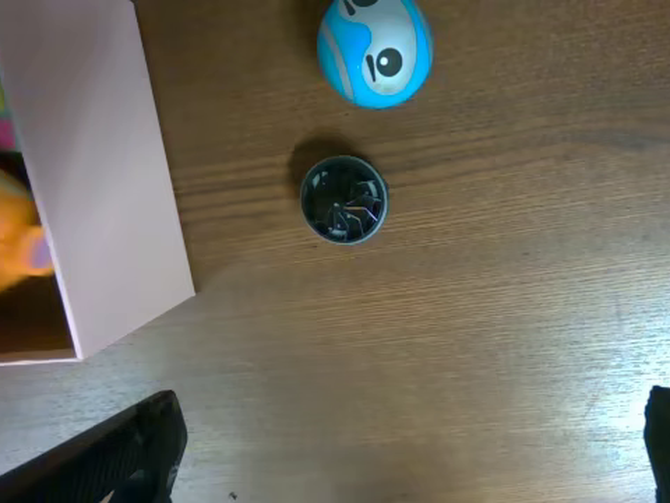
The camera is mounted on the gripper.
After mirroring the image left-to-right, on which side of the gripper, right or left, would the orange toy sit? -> Right
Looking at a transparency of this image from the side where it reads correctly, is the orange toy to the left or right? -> Left
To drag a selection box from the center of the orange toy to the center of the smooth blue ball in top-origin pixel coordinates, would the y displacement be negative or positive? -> Negative
